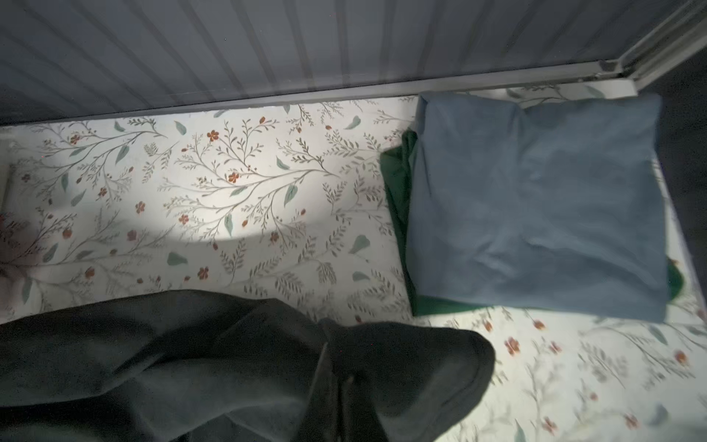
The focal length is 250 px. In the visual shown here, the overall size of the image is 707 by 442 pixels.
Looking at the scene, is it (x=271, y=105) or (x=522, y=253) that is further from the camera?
(x=271, y=105)

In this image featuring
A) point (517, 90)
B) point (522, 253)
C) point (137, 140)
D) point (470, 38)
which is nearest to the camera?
point (522, 253)

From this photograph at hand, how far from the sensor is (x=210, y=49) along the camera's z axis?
0.327 m

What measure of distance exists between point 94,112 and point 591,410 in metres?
0.812

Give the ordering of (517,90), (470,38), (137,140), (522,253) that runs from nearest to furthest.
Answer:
(522,253) → (470,38) → (517,90) → (137,140)

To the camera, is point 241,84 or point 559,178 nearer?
point 559,178

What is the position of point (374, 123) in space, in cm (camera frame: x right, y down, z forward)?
(4.9, -12.5, 36.3)

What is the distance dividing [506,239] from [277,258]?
28.0 cm

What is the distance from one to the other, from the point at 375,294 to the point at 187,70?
1.297 ft

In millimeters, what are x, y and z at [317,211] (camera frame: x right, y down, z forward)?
(-32, -5, 344)

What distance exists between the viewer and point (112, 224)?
368 mm

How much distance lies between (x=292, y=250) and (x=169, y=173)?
0.224m

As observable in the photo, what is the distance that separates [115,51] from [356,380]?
460 millimetres

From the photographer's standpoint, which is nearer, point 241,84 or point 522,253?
point 522,253

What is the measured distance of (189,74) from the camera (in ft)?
1.201

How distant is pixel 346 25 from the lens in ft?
0.994

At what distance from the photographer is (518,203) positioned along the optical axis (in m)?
0.281

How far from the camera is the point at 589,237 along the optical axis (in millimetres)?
264

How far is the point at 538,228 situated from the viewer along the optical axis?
0.276 metres

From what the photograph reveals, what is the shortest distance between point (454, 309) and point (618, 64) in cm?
42.4

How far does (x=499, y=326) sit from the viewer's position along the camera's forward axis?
29.5 centimetres

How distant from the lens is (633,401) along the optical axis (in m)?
0.268

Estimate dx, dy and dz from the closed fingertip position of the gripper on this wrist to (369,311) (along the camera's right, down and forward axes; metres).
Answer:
(0.037, 0.063, 0.217)

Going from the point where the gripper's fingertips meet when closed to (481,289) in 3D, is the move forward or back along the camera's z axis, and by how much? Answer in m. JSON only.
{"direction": "forward", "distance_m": 0.177}

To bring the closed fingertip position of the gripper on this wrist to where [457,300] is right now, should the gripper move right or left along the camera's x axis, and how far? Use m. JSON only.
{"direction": "right", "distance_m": 0.133}

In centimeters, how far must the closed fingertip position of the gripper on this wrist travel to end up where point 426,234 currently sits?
22.2

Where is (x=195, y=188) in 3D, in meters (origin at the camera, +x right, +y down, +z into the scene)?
(-0.215, -0.037, 0.368)
